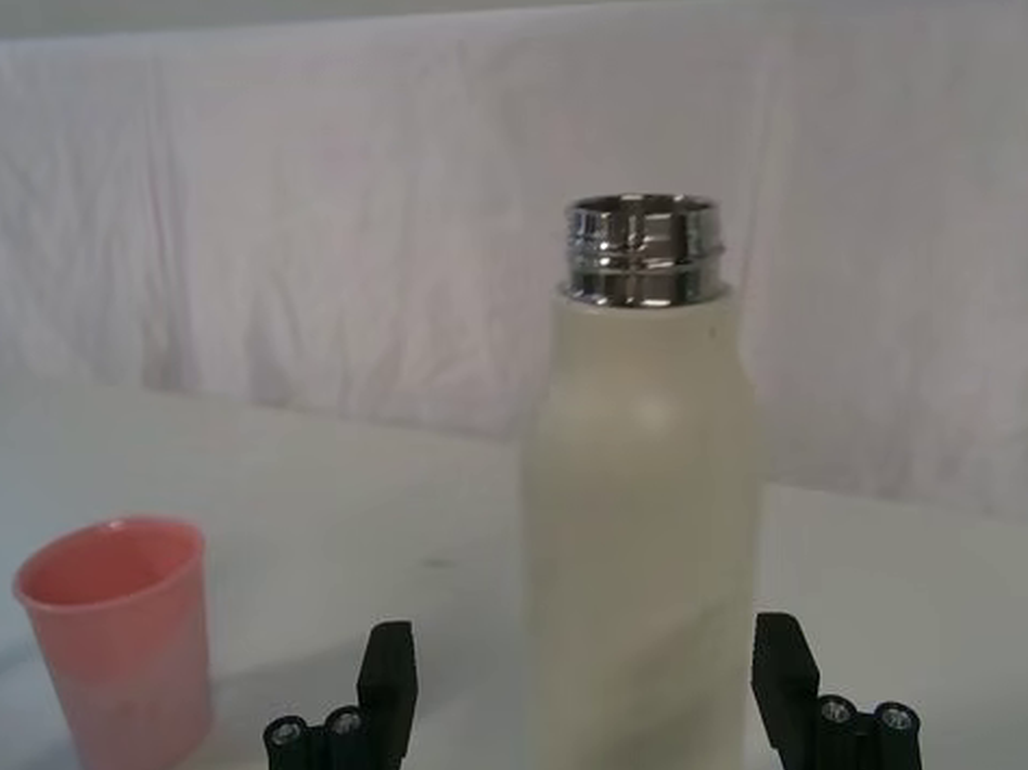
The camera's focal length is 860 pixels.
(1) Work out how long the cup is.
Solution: 4.0 inches
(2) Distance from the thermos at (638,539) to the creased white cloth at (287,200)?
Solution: 23.6 inches
